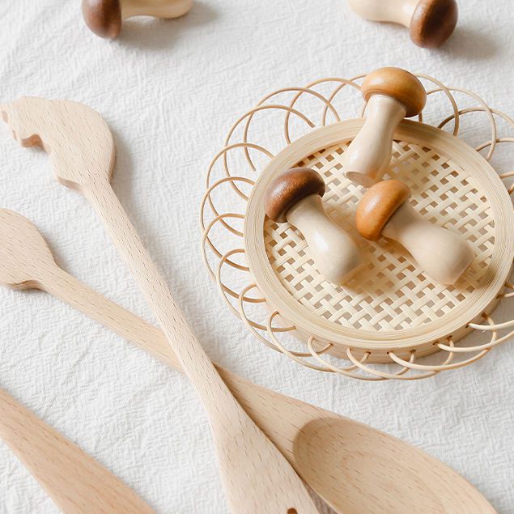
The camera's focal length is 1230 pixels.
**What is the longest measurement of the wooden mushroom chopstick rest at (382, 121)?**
0.050 m

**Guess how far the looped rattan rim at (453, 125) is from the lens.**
0.539 m

